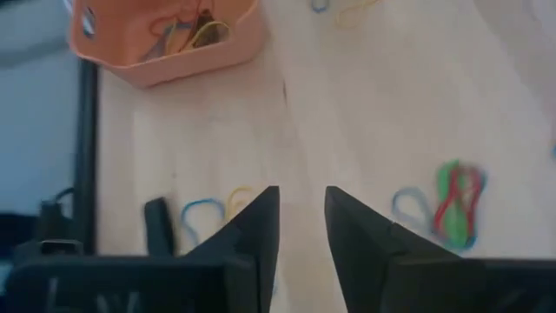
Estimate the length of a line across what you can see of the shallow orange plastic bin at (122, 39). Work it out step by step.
Real size ≈ 20.1 cm
Opposite edges: (70, 43), (262, 43)
Apparent size = 262 - 70 = 192 px
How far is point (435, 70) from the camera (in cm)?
30.1
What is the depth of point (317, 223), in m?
0.27
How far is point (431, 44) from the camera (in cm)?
31.2
